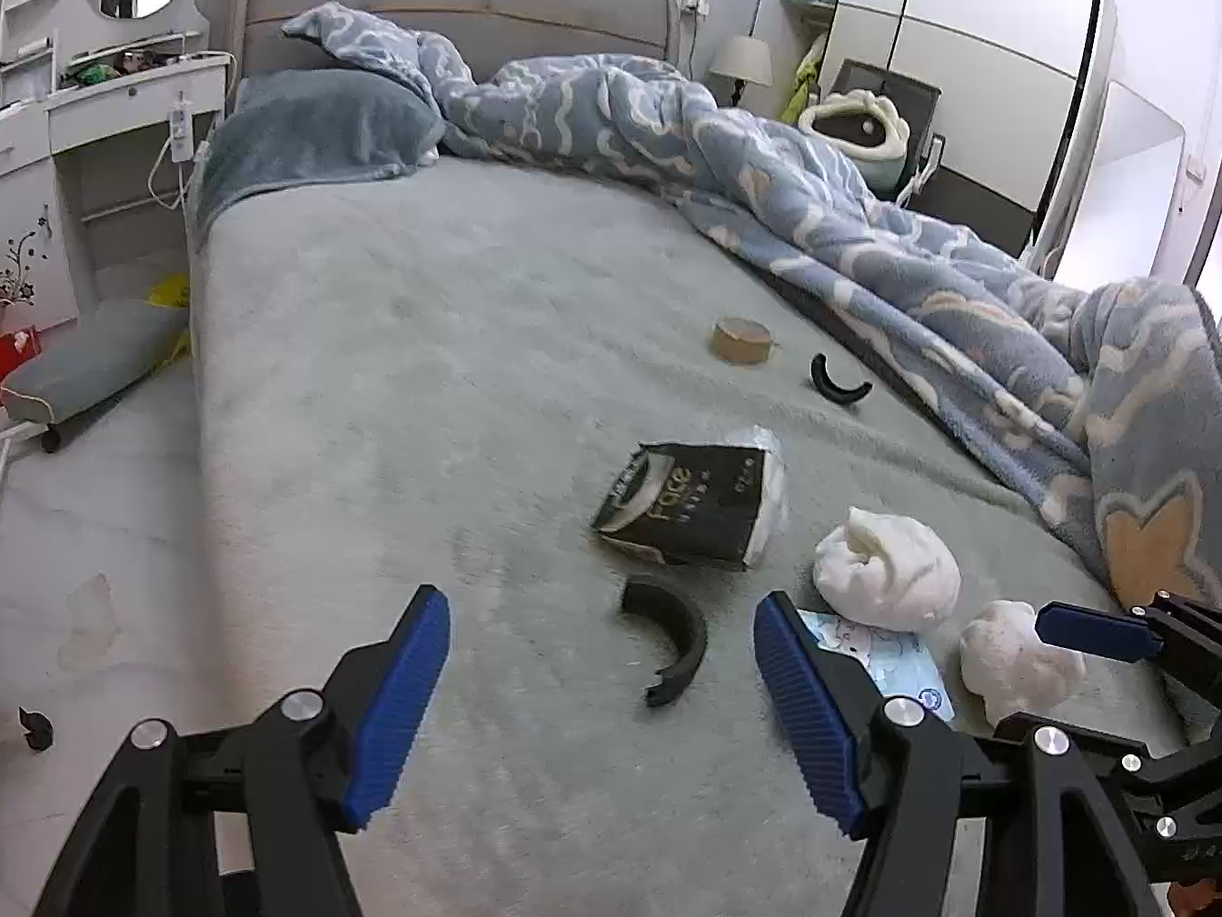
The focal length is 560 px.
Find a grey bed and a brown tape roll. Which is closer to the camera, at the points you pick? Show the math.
Grey bed: pixel (420, 361), depth ≈ 34.2 cm
Brown tape roll: pixel (743, 340), depth ≈ 40.6 cm
Compare the depths: 34.2 < 40.6
Closer to the camera: grey bed
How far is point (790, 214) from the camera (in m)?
0.558
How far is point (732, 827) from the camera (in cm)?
15.2
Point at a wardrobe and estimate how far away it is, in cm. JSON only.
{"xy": [966, 61], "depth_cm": 134.0}
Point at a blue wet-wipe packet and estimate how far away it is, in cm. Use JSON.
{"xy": [902, 661], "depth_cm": 19.7}
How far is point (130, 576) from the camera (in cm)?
59.3
